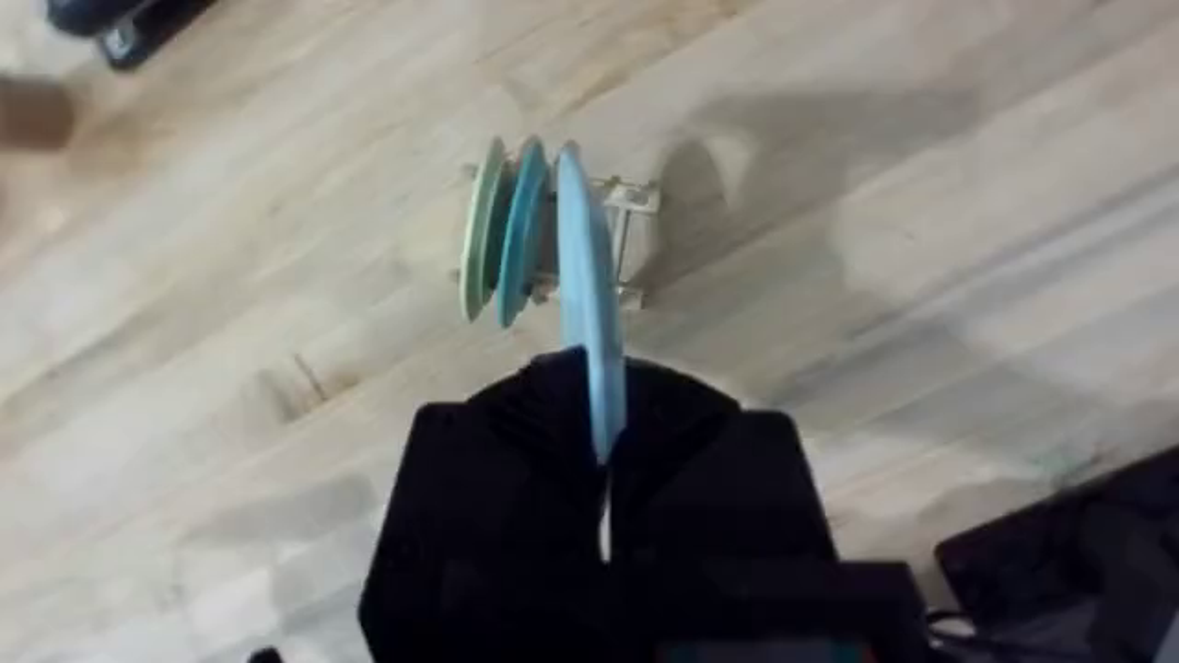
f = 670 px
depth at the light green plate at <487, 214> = 37.3 centimeters
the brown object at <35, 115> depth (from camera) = 50.6 centimeters
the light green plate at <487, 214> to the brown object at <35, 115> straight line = 39.6 centimeters
